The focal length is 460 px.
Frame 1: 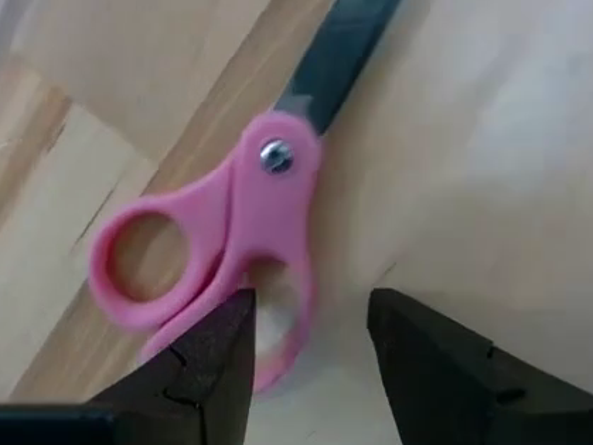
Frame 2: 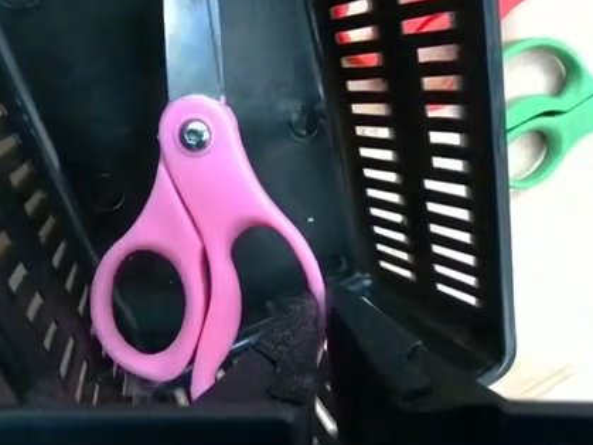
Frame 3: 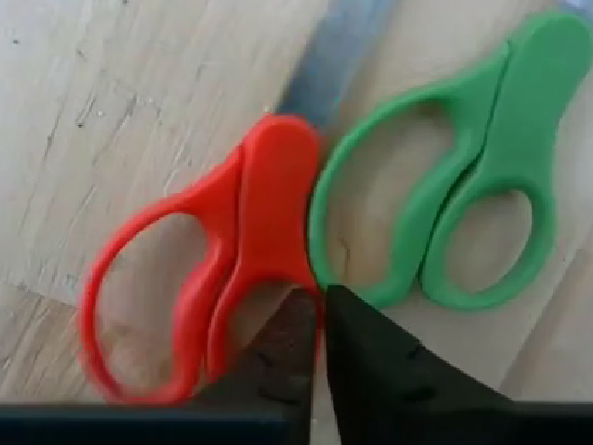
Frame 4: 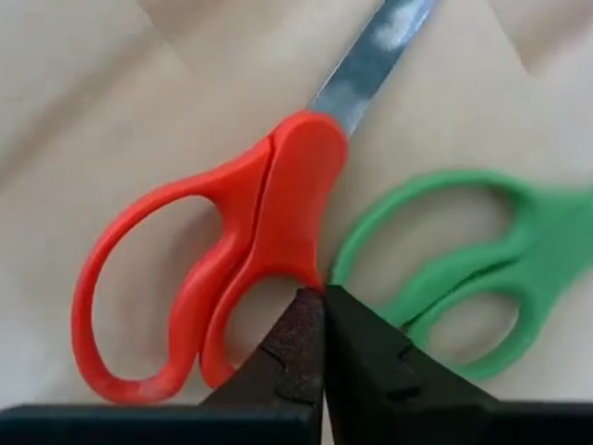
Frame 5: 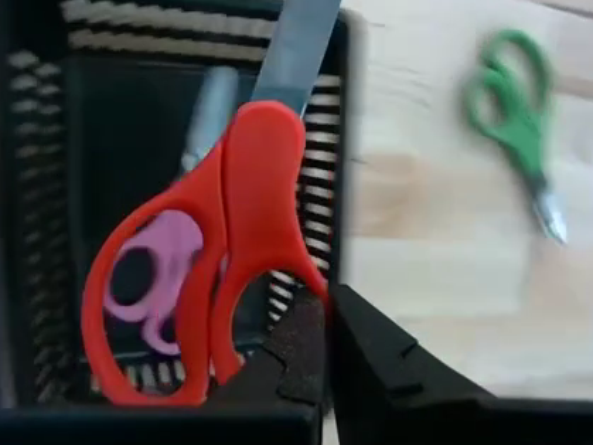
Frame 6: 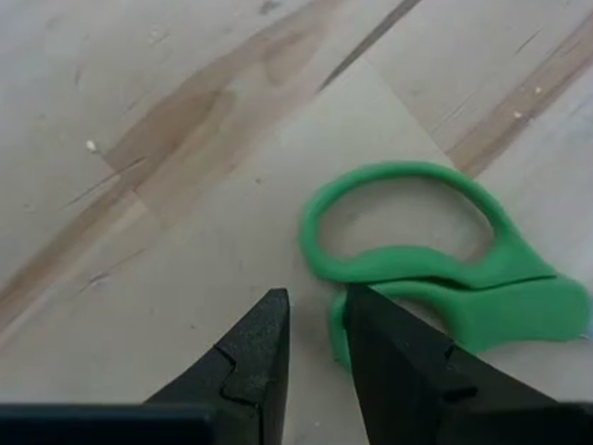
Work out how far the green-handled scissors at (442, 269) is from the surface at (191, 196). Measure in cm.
6.3 cm

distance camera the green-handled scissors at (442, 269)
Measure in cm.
11.5 cm

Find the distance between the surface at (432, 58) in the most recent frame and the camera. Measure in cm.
11.6 cm

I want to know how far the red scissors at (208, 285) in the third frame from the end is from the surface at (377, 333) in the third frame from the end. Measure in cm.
3.9 cm

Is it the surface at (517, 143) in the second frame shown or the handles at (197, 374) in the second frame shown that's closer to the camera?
the handles at (197, 374) in the second frame shown

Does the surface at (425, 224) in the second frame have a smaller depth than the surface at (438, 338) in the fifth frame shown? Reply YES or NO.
YES

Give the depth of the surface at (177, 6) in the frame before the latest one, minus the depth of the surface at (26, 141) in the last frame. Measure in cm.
4.9 cm

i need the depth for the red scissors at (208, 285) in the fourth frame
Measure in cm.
9.9 cm

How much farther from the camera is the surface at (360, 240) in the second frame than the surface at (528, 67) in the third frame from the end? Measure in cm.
5.0 cm

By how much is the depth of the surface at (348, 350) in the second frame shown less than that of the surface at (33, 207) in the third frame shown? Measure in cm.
2.1 cm

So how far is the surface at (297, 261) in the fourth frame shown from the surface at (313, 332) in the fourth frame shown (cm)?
2.6 cm

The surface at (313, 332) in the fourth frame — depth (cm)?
8.0 cm

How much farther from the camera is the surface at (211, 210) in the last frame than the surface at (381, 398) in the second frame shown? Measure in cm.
4.4 cm

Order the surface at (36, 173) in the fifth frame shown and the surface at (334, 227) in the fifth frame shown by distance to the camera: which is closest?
the surface at (36, 173) in the fifth frame shown

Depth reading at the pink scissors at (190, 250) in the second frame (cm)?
9.5 cm

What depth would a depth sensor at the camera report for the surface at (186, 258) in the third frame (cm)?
10.6 cm

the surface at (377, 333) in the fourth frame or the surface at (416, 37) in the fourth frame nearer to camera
the surface at (377, 333) in the fourth frame

